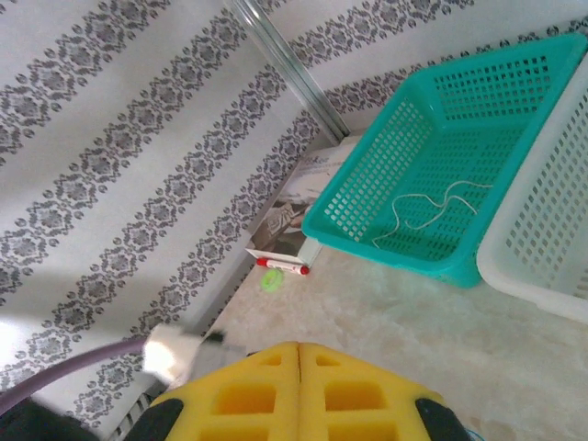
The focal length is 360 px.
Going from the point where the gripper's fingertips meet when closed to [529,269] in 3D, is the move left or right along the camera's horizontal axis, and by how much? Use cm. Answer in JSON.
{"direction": "right", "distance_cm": 22.2}

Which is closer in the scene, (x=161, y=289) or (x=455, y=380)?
(x=455, y=380)

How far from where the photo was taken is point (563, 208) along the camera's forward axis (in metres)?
0.36

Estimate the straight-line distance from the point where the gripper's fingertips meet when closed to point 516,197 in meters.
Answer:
0.32

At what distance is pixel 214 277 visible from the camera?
780 millimetres

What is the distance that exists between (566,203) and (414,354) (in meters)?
0.23

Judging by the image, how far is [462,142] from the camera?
1.892 ft

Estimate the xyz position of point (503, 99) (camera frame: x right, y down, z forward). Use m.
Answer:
(0.307, -0.183, 0.524)

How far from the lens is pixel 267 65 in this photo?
78.5cm

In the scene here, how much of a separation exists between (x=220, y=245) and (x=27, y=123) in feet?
1.31

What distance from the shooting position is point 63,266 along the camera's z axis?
0.62 metres

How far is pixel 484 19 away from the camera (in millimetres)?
498

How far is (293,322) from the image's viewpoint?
0.57m

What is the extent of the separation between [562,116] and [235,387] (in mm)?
429

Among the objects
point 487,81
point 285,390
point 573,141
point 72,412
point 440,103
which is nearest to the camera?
point 285,390

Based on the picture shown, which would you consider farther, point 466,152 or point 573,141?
point 466,152

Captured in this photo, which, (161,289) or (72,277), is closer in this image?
(72,277)

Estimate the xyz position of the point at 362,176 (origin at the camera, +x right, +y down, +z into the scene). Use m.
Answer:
(0.108, -0.075, 0.572)

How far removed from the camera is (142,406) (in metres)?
0.69

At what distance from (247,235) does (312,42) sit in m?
0.42

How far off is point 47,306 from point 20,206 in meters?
0.17

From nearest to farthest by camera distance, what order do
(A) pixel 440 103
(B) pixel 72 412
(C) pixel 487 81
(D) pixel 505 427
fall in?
(D) pixel 505 427 < (C) pixel 487 81 < (A) pixel 440 103 < (B) pixel 72 412

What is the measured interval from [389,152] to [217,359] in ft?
1.62

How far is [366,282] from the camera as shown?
20.93 inches

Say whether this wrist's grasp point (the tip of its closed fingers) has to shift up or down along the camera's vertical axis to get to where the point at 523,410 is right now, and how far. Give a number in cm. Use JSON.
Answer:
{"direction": "down", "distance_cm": 13.0}

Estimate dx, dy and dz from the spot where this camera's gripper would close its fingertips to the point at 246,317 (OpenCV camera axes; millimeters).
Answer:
(-88, 135, 568)

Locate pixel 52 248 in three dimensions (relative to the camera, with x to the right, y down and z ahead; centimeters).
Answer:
(-40.8, 4.1, 60.6)
